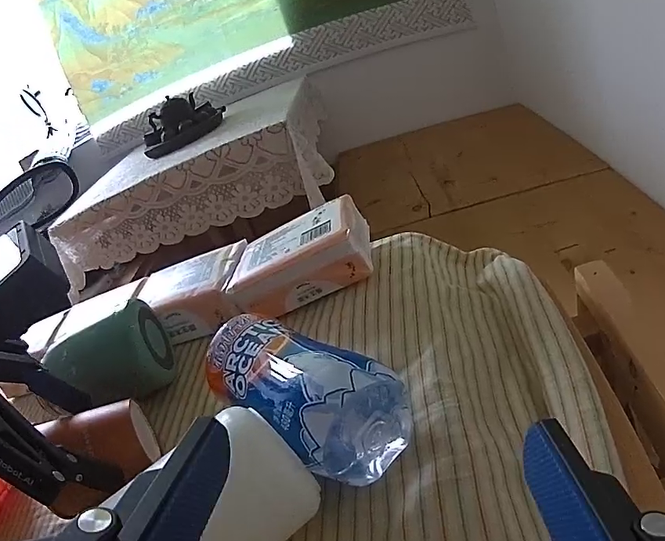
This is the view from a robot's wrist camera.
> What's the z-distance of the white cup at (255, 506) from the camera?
19.3 centimeters
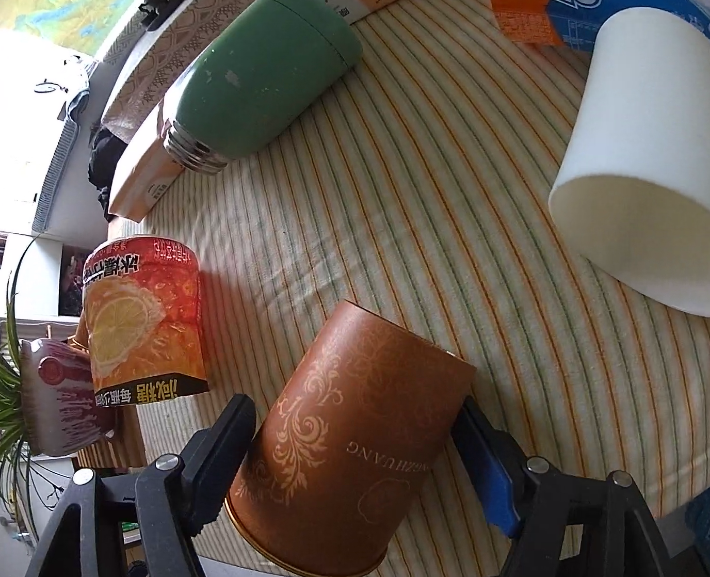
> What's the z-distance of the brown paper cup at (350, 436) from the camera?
8.0 centimeters
